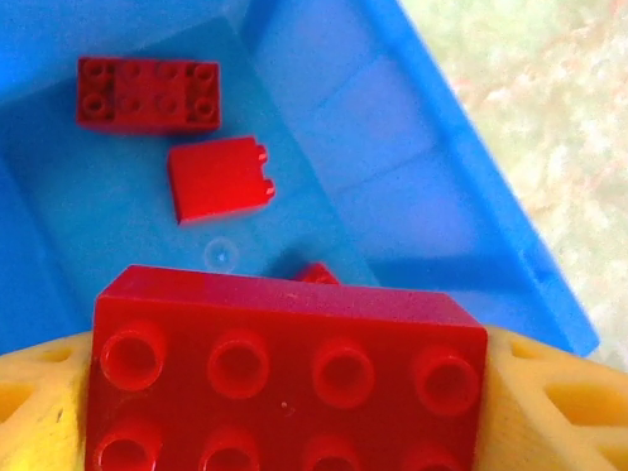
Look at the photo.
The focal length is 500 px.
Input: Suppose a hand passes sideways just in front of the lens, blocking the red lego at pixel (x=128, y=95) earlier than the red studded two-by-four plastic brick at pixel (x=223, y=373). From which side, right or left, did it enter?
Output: Left
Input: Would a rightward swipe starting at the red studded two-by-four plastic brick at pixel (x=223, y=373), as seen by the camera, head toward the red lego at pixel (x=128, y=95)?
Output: No
